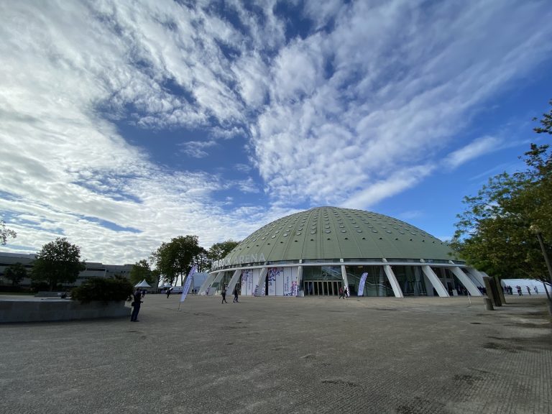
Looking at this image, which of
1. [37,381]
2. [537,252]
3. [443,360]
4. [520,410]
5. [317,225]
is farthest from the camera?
[317,225]

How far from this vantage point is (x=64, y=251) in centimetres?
5969

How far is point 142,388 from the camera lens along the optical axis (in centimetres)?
478

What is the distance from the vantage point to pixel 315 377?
17.9 feet

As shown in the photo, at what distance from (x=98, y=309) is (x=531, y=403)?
58.1 ft

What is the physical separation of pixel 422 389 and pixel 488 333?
816 centimetres

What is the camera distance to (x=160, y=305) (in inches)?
985

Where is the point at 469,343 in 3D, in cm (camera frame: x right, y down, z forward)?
(629, 445, 849)

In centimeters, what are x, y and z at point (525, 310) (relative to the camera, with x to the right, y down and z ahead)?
(1754, 729, 1836)

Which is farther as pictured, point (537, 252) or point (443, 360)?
point (537, 252)

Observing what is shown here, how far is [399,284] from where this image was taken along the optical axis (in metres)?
40.9

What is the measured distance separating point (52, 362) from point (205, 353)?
3609 millimetres

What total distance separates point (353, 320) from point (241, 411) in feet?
39.0

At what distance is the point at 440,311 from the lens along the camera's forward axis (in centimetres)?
1841

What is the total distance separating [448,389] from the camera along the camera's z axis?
188 inches

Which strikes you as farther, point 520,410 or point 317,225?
point 317,225

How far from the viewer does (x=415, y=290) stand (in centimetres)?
4119

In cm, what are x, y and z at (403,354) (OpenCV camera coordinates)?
(352, 407, 721)

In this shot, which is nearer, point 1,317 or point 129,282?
point 1,317

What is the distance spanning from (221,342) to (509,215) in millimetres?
18004

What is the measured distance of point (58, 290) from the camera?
62406mm

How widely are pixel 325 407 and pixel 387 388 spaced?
5.01 feet

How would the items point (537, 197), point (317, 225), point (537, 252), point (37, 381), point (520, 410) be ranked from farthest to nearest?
1. point (317, 225)
2. point (537, 252)
3. point (537, 197)
4. point (37, 381)
5. point (520, 410)
